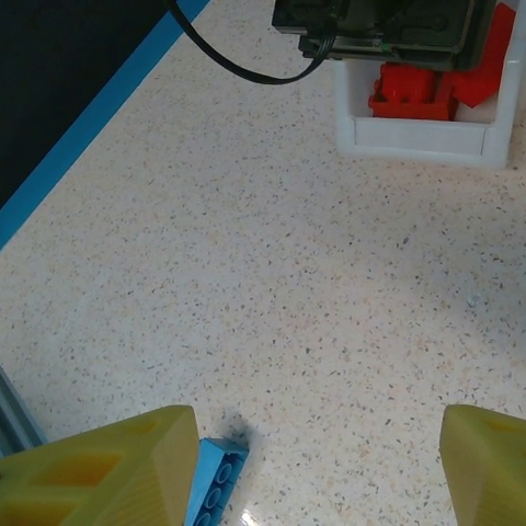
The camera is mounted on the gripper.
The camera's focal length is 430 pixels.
Swiping the blue brick at 220,457 away from the gripper: left or right, from the camera's view?

Left

On a round trip from its current spot to the blue brick at 220,457 and back, does the gripper's return leg head left in the camera view?

No

